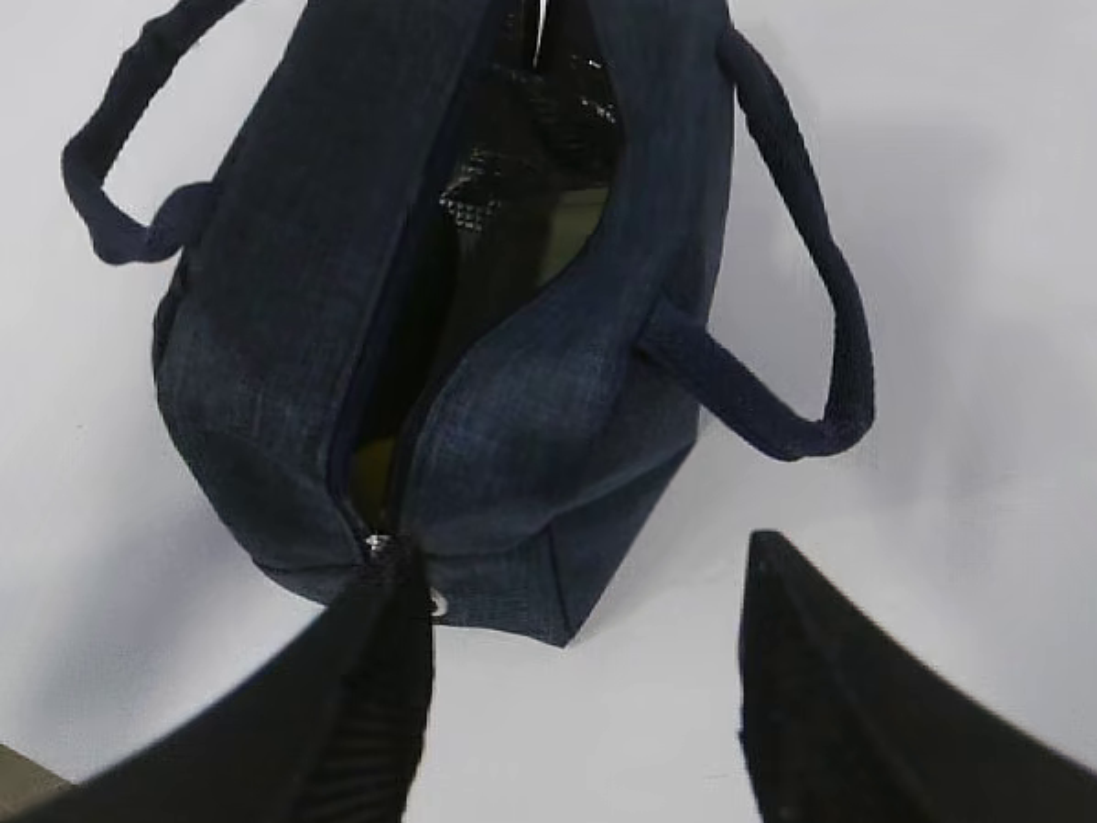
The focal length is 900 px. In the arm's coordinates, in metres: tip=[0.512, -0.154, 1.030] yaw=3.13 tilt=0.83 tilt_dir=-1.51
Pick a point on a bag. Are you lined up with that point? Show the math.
Bag: at (510, 178)
Going straight down, the gripper lands at: (620, 720)
Gap right in the image ≈ -0.049 m
Gap up in the image ≈ 0.257 m
Image right, in the arm's axes = (cos(yaw), sin(yaw)) = (cos(3.13), sin(3.13)) = (-1.000, 0.012)
Image up, in the arm's axes = (-sin(yaw), cos(yaw)) = (-0.012, -1.000)
Move = gap right × image right + gap up × image up = -0.049 × (-1.000, 0.012) + 0.257 × (-0.012, -1.000) = (0.046, -0.258) m
New position = tip + move = (0.512, -0.154) + (0.046, -0.258) = (0.558, -0.412) m
Length of the move = √(0.046² + (-0.258)²) = 0.262 m
Lined up (within 0.02 m)? 0.262 ≥ 0.02, so no
